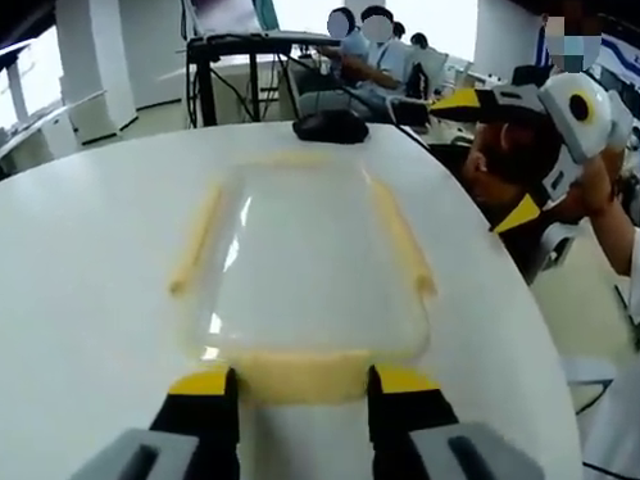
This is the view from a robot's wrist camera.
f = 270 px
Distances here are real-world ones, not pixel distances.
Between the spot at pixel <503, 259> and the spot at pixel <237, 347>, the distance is 209 mm.
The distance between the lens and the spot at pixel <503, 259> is 188 mm.
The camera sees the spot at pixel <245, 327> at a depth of 140 mm.
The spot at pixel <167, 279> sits 161 mm from the camera.
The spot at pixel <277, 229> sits 202 mm from the camera.
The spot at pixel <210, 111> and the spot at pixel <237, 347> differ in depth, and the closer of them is the spot at pixel <237, 347>.
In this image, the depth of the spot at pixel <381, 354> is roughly 131 mm.
